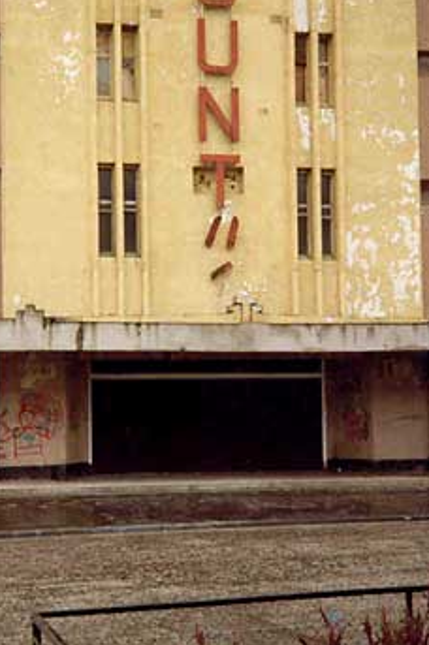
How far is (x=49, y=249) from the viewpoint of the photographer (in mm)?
27197

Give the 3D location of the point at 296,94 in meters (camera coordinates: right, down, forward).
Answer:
(1.99, -5.55, 29.21)

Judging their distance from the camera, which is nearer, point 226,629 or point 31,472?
point 226,629

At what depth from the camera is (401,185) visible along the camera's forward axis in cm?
2917

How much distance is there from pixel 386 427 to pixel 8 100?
12015 mm

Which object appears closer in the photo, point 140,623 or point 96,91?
point 140,623

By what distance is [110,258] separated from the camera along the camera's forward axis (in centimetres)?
2761

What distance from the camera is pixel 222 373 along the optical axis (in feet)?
95.8

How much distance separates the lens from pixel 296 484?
86.4ft

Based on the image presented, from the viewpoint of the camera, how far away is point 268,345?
1061 inches

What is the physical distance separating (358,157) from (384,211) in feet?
4.80

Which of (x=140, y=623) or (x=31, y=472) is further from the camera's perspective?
(x=31, y=472)

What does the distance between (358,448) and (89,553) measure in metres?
14.6

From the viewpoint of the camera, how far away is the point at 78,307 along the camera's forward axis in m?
27.3

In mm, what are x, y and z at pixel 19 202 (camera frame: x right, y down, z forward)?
(-4429, -2738, 27068)

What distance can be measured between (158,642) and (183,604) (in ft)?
10.9

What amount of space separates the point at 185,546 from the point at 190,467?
12.7 meters

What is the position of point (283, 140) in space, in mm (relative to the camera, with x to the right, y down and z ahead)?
(1635, -4351, 28556)

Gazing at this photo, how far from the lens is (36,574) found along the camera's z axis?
46.8 ft

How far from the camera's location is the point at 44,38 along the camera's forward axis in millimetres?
27532

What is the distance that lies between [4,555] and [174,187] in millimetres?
13436
